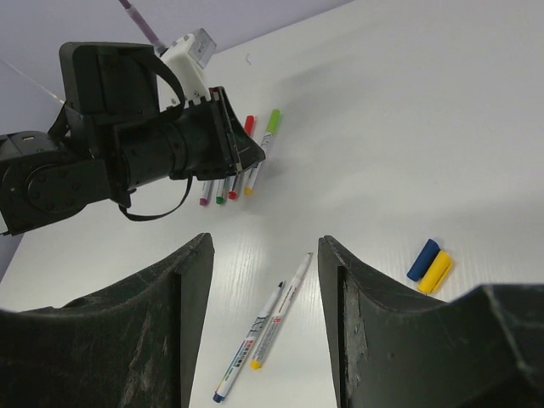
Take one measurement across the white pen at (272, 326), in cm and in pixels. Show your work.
Physical size: about 13.0 cm
Edges: (253, 368), (309, 252)
Size in the image = sqrt((309 - 253)^2 + (368 - 252)^2) = 129 px
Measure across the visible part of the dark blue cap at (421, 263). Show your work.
Physical size: about 4.1 cm
Edges: (412, 280), (435, 242)
Size in the image = sqrt((435 - 412)^2 + (280 - 242)^2) = 44 px
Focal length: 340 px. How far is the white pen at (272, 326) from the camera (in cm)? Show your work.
Distance = focal length * physical size / size in the image = 340 * 13.0 / 129 = 34.3 cm
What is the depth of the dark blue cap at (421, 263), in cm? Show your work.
Distance = focal length * physical size / size in the image = 340 * 4.1 / 44 = 31.7 cm
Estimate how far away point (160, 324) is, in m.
0.09
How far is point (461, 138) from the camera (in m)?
0.36
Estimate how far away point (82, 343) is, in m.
0.05
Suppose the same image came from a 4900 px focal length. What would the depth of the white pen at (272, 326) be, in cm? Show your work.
Distance = focal length * physical size / size in the image = 4900 * 13.0 / 129 = 493.8 cm
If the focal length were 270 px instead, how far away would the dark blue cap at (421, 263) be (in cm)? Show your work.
Distance = focal length * physical size / size in the image = 270 * 4.1 / 44 = 25.2 cm
